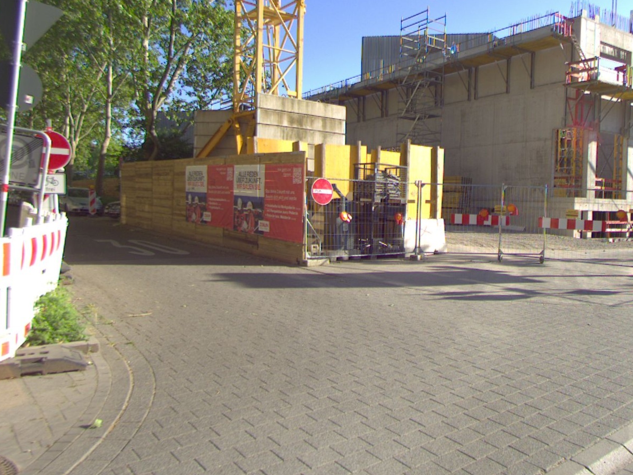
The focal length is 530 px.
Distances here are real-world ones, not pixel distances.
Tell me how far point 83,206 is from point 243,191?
1713 cm

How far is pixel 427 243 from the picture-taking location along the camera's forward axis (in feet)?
48.2

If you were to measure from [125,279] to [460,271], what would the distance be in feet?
21.7

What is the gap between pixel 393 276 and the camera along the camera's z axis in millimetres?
10385

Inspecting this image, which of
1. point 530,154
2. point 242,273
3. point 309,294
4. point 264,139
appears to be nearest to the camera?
point 309,294

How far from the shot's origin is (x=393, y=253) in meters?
14.5

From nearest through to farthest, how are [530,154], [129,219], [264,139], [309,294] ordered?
[309,294]
[264,139]
[129,219]
[530,154]

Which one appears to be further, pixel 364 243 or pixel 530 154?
pixel 530 154

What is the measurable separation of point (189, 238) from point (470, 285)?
10008 millimetres

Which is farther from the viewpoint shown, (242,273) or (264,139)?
(264,139)

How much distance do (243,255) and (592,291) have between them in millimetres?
7824

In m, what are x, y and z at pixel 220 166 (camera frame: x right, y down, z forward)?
(-2.70, -1.96, 15.15)

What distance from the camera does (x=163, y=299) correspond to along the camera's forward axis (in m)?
7.34

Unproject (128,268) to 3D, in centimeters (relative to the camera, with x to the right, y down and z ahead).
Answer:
(-347, 55, 1007)

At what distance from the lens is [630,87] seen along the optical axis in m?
25.4

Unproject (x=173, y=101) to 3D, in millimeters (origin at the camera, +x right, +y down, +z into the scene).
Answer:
(-8846, -8151, 33096)

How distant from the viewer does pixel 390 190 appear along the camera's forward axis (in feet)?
44.2

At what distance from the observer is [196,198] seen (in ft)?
54.2

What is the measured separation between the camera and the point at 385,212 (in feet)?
46.7

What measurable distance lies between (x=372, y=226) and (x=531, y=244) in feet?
26.6

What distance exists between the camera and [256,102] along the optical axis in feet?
58.2

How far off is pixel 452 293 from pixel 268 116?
11297 millimetres

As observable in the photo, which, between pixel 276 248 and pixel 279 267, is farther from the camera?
pixel 276 248
